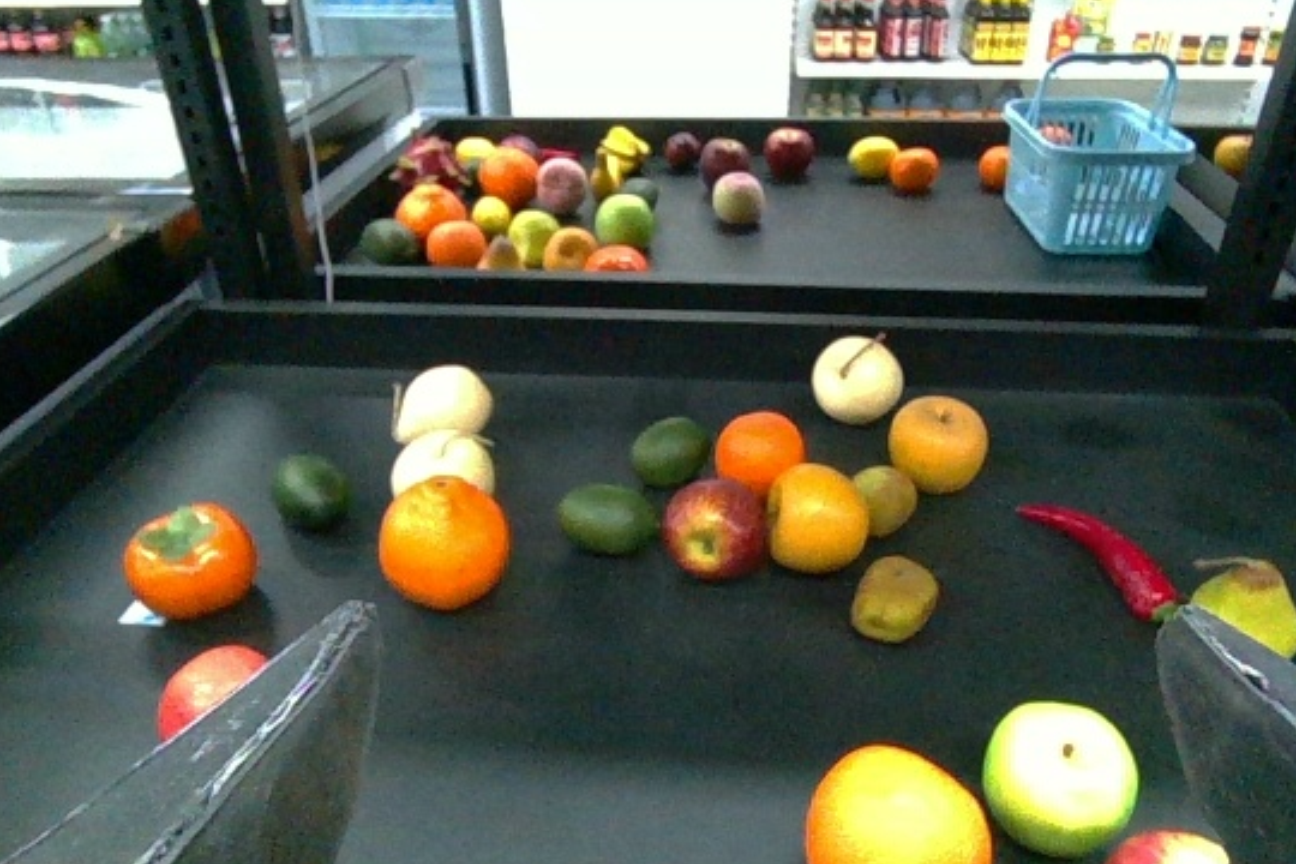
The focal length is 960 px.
Of the green apple and the red chili, the camera is farther from the red chili.
For the green apple, the width is 8 centimeters.
